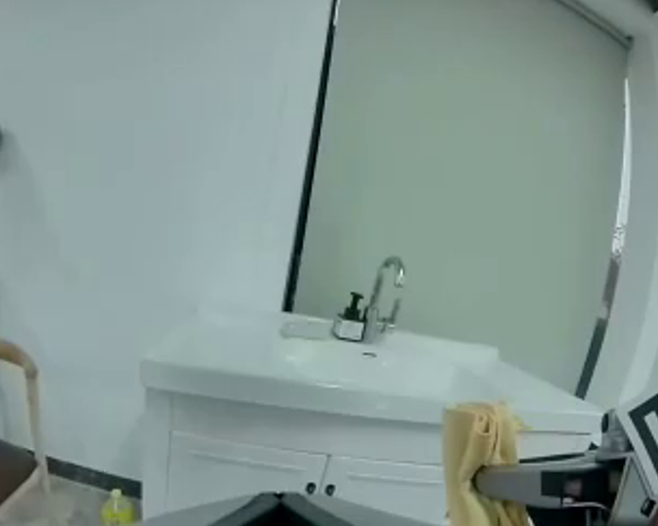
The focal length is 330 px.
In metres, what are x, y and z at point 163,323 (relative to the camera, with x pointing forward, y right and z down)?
(0.927, -0.519, 0.180)

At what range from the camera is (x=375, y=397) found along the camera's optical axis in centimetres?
50.3

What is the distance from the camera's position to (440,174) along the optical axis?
1.20m

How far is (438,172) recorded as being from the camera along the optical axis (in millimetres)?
1196

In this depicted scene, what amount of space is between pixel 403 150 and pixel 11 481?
1.51 m

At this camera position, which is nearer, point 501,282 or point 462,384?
point 462,384

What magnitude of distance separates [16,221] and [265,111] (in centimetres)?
93.4

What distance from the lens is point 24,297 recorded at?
2.772ft

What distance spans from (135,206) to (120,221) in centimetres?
7.0

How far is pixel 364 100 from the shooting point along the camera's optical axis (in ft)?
3.80

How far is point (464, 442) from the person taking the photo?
246mm

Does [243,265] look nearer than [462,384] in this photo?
No

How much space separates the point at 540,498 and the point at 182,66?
126.9cm

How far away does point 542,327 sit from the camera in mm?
1283

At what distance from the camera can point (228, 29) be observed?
3.165 ft

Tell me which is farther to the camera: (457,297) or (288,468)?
(457,297)

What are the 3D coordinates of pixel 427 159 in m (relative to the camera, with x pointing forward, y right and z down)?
(1.190, 0.357, -0.379)

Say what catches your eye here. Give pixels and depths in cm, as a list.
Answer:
- cabinet [293, 462]: 50.9 cm
- cloth [477, 459]: 23.3 cm
